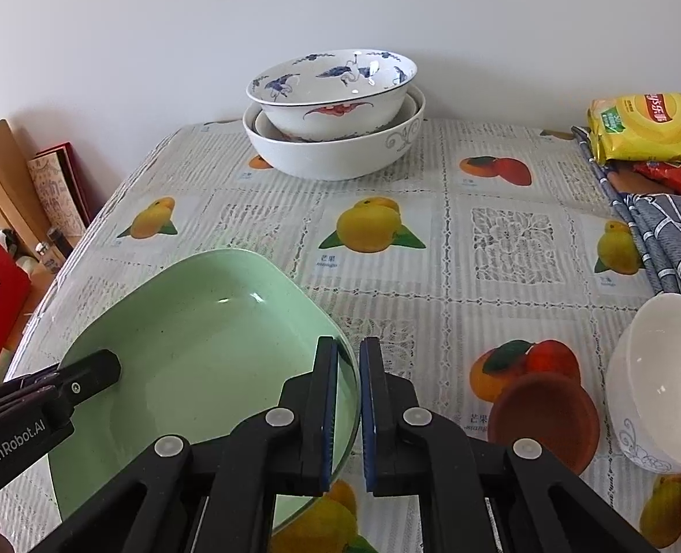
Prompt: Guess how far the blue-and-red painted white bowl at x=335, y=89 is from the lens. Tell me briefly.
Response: Looks like 40.2cm.

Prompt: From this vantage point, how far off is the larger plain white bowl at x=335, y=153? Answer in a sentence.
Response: It's 29.8cm away.

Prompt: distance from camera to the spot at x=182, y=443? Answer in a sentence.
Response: It's 6.8cm away.

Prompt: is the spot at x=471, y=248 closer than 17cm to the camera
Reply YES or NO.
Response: NO

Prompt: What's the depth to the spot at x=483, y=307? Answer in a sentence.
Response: The depth is 25.0cm.

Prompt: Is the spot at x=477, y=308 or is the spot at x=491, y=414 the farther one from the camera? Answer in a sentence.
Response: The spot at x=477, y=308 is farther.

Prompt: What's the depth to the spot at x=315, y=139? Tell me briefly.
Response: Close to 31.9cm.

